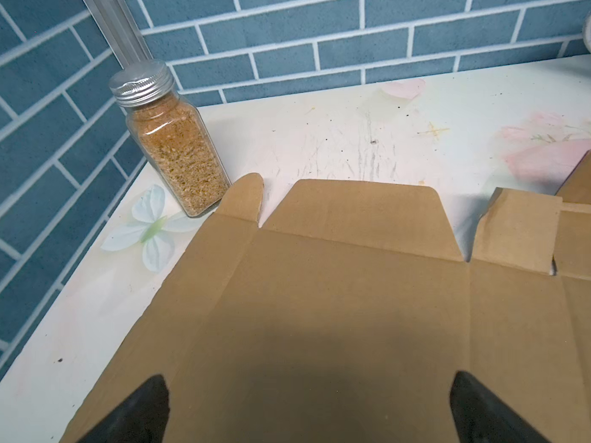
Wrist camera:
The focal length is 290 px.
From the wrist camera's view, which side of the spice jar faces toward the gripper: right or left? right
Does the spice jar lie within pixel columns 0 to width / 2? yes
